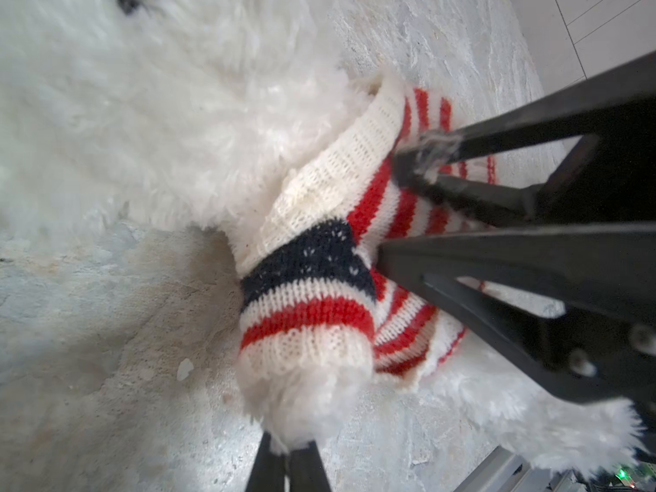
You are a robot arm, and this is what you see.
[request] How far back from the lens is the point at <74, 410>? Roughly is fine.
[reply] about 10 cm
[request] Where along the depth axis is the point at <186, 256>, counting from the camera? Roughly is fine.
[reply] about 14 cm
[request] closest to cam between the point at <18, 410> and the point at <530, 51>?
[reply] the point at <18, 410>
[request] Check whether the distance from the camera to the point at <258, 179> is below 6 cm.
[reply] no
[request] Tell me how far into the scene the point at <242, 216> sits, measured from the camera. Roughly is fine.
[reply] about 10 cm
